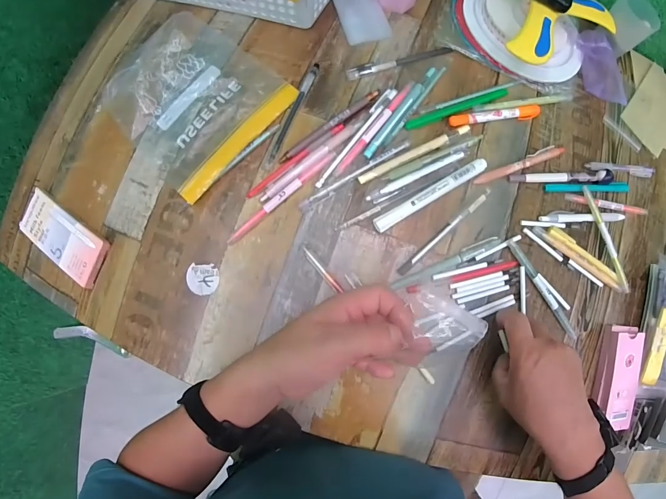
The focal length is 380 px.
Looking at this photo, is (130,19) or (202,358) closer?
(202,358)

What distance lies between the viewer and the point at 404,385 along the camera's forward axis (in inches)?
14.93

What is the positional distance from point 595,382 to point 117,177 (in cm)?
64.1

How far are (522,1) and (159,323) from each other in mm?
606

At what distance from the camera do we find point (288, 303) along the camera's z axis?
39.8cm

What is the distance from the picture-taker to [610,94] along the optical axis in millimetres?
402

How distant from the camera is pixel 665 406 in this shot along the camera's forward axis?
0.308 metres

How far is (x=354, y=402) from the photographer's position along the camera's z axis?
0.384m

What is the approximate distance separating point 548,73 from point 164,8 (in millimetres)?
553

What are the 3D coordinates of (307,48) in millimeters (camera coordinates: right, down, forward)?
(-37, -250, 429)

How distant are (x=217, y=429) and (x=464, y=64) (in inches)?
19.33

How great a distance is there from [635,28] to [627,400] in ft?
1.706

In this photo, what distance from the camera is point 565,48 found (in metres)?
0.410

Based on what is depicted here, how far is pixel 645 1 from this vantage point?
0.317 m

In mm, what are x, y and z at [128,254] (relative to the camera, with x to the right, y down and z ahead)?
(-240, 8, 399)

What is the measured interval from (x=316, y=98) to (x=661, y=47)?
1.913 ft

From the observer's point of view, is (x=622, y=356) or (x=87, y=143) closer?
(x=622, y=356)

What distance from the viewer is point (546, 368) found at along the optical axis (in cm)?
29.2

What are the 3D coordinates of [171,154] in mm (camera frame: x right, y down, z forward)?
(-194, -109, 414)

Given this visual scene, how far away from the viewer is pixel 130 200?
1.333 ft

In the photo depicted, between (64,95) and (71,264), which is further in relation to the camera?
(64,95)
